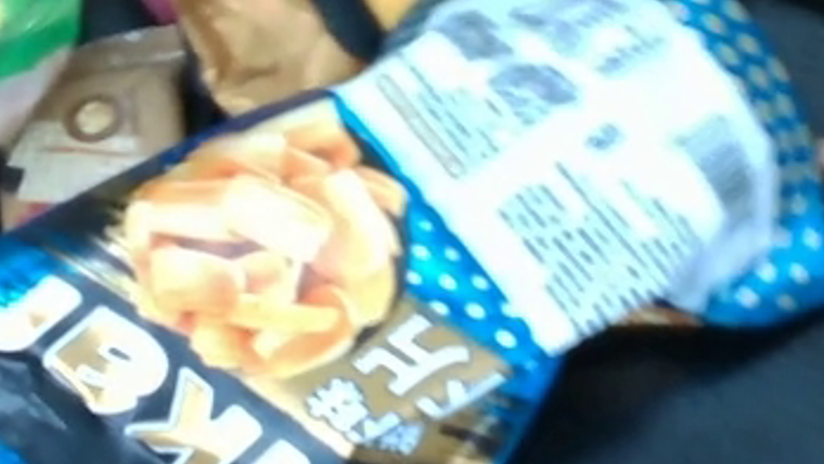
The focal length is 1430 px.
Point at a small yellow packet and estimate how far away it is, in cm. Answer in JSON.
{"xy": [264, 46], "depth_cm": 43.0}
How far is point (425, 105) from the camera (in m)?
0.372
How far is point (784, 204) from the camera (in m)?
0.396
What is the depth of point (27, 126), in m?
0.428
